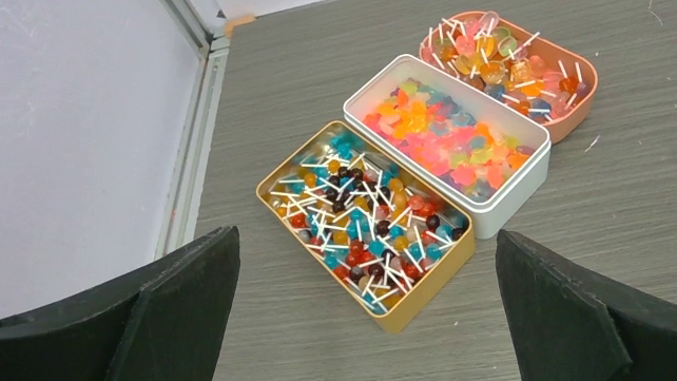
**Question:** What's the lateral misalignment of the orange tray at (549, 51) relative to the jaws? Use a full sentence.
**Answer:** Compared with the fingertips, the orange tray at (549, 51) sits off to the side by 18.5 cm right.

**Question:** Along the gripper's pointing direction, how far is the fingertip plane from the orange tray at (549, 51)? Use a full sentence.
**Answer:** The approach depth from the fingertips to the orange tray at (549, 51) is about 32.5 cm.

